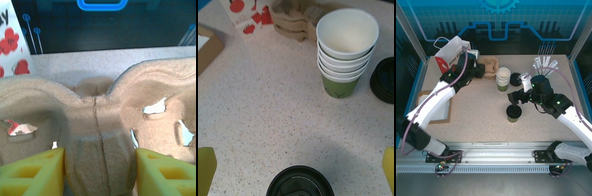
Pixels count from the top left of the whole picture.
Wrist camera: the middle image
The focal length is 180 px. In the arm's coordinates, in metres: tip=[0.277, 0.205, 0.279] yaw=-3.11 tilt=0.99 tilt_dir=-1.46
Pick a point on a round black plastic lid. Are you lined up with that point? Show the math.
Round black plastic lid: pixel (300, 184)
Going straight down, the gripper lands at: (313, 177)
Error right in the image ≈ -0.017 m
Error up in the image ≈ -0.007 m
Image right, in the arm's axes = (cos(yaw), sin(yaw)) = (cos(-3.11), sin(-3.11)) = (-1.000, -0.032)
Image up, in the arm's axes = (-sin(yaw), cos(yaw)) = (0.032, -1.000)
Move = error right · image right + error up · image up = -0.017 · (-1.000, -0.032) + (-0.007) · (0.032, -1.000) = (0.017, 0.008) m
Target = tip + move = (0.277, 0.205) + (0.017, 0.008) = (0.294, 0.213) m
Length of the move = √(0.017² + 0.008²) = 0.019 m
Lined up (within 0.02 m)? 0.019 < 0.02, so yes
